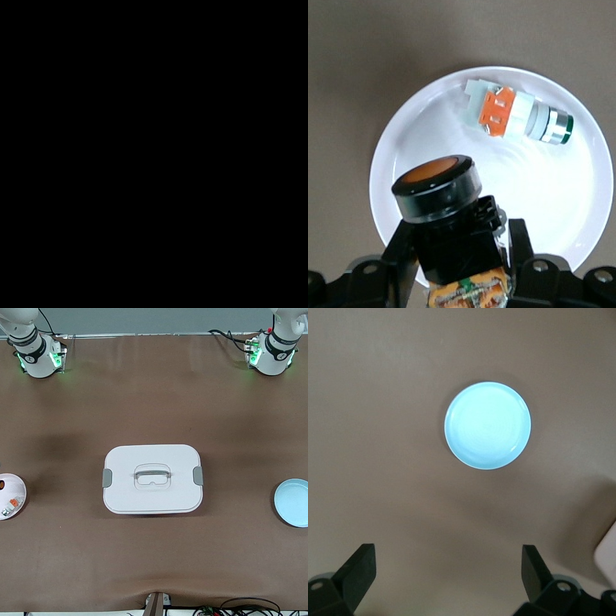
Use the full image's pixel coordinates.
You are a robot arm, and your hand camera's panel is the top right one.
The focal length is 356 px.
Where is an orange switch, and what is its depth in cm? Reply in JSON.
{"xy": [438, 192], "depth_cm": 12.9}
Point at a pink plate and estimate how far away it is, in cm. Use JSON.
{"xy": [580, 188], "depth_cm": 28.1}
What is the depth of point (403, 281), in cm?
13.0
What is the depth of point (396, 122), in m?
0.260
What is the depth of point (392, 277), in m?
0.120
